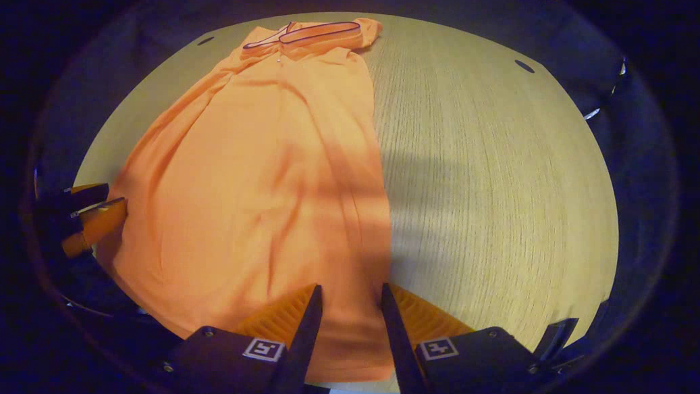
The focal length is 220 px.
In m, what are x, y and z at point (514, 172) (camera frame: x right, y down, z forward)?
(0.162, -0.028, 0.168)

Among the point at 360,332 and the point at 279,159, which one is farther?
the point at 279,159

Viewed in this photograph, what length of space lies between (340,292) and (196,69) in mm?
467

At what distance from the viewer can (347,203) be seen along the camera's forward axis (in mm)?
156

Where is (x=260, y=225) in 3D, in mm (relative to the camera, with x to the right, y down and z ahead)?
(-67, 24, 151)

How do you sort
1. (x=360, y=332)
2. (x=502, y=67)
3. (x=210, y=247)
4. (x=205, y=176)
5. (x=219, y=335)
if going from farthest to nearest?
1. (x=502, y=67)
2. (x=205, y=176)
3. (x=210, y=247)
4. (x=360, y=332)
5. (x=219, y=335)

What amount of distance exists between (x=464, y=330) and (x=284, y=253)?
12.7cm

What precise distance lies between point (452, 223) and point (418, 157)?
6.9cm

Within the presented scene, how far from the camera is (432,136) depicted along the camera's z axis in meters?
0.184

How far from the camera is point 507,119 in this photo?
196 millimetres

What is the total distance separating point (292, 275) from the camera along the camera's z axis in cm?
14.0

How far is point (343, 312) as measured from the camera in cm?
12.7

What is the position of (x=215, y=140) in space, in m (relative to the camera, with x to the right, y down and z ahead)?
(-0.137, -0.065, 0.183)

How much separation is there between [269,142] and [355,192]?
3.64 inches

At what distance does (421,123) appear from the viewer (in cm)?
19.0

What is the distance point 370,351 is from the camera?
115 millimetres

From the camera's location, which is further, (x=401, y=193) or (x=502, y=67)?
(x=502, y=67)

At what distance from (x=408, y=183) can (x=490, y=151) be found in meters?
0.101

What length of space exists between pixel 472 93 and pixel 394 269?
25.1 centimetres

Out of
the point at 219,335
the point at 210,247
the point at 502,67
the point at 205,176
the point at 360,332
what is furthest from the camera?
the point at 502,67

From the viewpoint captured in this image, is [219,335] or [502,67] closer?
[219,335]

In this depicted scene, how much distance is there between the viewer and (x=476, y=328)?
0.388 ft

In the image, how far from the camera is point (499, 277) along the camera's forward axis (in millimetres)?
133
